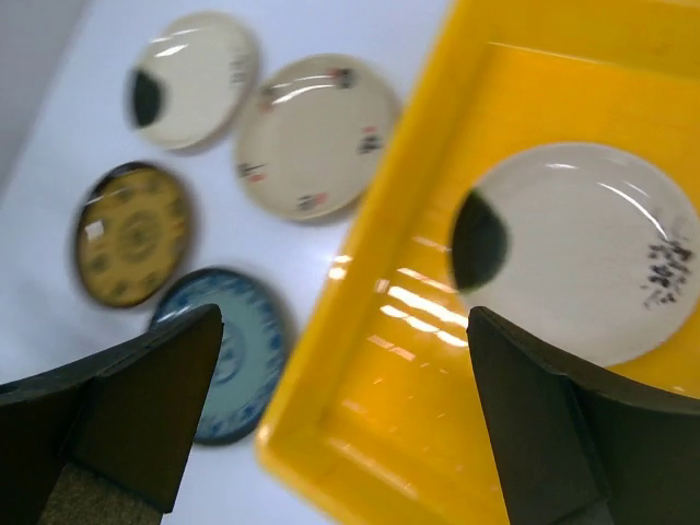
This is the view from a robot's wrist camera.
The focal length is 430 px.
Suppose the arm on whichever side of the frame is closer handles the dark blotch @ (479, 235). Is that the right-side arm?
A: no
B: yes
=> B
If the robot kept only the left half of the image, would the dark blotch still be visible?
A: no
B: yes
=> A
With col = 1 - int(2 * x / width), which index would the brown-gold plate @ (135, 221) get, column 1 or column 0?
A: column 1
B: column 0
=> A
